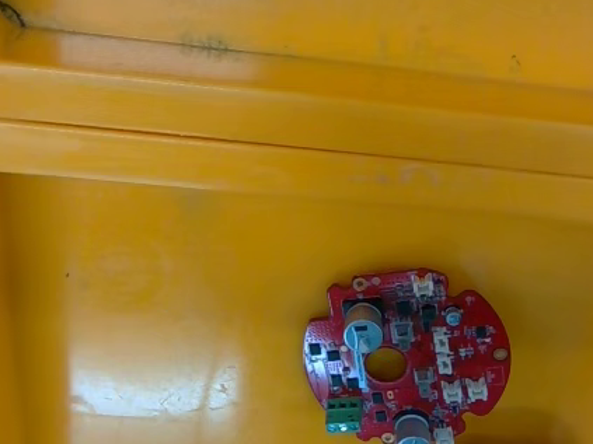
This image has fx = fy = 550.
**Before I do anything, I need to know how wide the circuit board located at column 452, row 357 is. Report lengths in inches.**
3.6 in.

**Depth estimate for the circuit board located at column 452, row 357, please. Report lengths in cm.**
24.2 cm.

